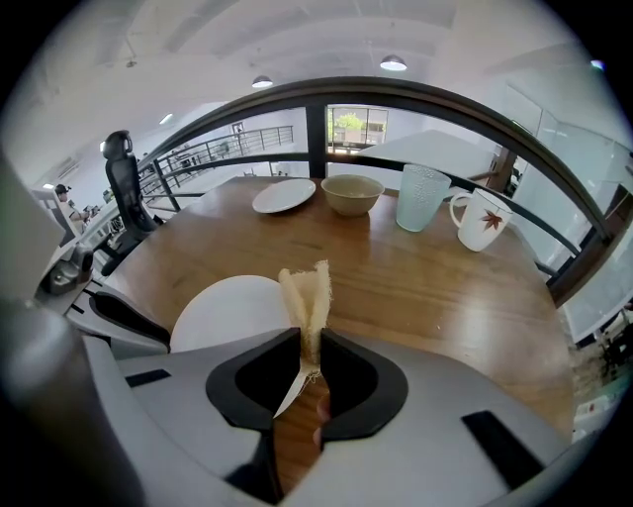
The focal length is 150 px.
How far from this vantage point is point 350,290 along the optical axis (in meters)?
0.166

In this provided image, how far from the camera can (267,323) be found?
0.449 ft

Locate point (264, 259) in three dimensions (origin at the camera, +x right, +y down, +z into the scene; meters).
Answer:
(-0.072, 0.007, 0.204)

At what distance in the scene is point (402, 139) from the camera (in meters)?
1.193

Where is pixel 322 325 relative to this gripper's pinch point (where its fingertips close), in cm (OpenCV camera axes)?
(1.2, 0.1, 0.2)

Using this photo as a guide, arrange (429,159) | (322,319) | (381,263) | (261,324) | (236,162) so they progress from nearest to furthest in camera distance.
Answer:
(322,319)
(261,324)
(381,263)
(236,162)
(429,159)

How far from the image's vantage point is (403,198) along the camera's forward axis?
0.221 m

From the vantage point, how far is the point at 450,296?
14.8 centimetres

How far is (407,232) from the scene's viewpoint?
0.236 m

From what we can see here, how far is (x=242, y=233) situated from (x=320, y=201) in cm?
17.3

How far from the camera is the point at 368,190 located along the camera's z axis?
0.273m

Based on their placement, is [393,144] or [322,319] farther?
[393,144]

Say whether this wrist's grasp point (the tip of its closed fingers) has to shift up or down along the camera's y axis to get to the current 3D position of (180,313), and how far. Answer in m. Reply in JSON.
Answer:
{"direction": "down", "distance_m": 0.021}

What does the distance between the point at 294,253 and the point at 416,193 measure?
209mm

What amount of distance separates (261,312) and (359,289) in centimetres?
11.0

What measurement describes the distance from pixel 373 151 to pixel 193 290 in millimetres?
1821

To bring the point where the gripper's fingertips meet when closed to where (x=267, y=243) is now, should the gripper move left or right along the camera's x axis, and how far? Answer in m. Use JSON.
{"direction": "left", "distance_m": 0.069}

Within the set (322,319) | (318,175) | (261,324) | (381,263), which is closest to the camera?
(322,319)

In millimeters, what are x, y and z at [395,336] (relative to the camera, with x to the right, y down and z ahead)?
(77, 79, 127)

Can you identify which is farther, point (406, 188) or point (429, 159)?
point (429, 159)

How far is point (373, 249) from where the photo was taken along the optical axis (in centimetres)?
21.1

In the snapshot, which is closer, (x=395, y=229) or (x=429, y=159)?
(x=395, y=229)

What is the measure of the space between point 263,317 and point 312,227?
162mm

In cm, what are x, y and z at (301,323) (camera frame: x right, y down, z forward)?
(-1.2, 5.4, 11.1)

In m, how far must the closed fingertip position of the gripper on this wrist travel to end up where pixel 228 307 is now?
0.099

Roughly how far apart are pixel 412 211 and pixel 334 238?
13.9 centimetres

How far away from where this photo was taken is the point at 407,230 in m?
0.239
